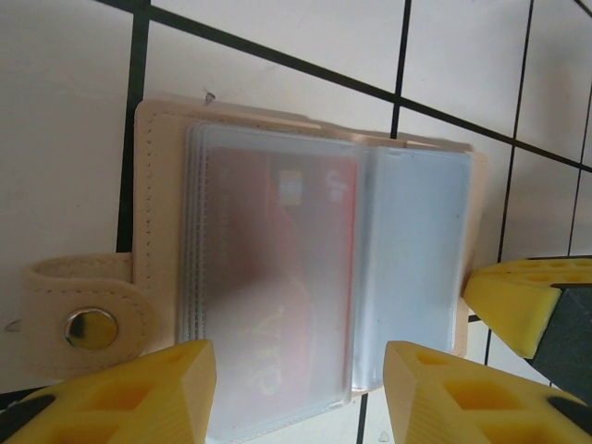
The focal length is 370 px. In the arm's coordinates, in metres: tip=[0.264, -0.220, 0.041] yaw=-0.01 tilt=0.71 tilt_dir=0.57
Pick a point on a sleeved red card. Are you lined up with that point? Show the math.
Sleeved red card: pixel (278, 278)
Where the gripper would land, going straight down: (253, 328)
Error right in the image ≈ 0.009 m
Error up in the image ≈ 0.015 m
Image right, in the arm's axes = (cos(yaw), sin(yaw)) = (cos(-0.01), sin(-0.01)) = (1.000, -0.010)
Image up, in the arm's axes = (-sin(yaw), cos(yaw)) = (0.010, 1.000)
Move = error right × image right + error up × image up = 0.009 × (1.000, -0.010) + 0.015 × (0.010, 1.000) = (0.009, 0.015) m
Target = tip + move = (0.264, -0.220) + (0.009, 0.015) = (0.273, -0.205) m
Distance to move = √(0.009² + 0.015²) = 0.017 m
Lined up (within 0.02 m)? 0.017 < 0.02, so yes
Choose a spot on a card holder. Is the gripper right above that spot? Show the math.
Card holder: pixel (412, 251)
Where the gripper would land, going straight down: (253, 328)
Error right in the image ≈ 0.073 m
Error up in the image ≈ 0.018 m
Image right, in the arm's axes = (cos(yaw), sin(yaw)) = (cos(-0.01), sin(-0.01)) = (1.000, -0.010)
Image up, in the arm's axes = (-sin(yaw), cos(yaw)) = (0.010, 1.000)
Move = error right × image right + error up × image up = 0.073 × (1.000, -0.010) + 0.018 × (0.010, 1.000) = (0.073, 0.017) m
Target = tip + move = (0.264, -0.220) + (0.073, 0.017) = (0.337, -0.203) m
Distance to move = √(0.073² + 0.017²) = 0.075 m
Lined up (within 0.02 m)? 0.075 ≥ 0.02, so no
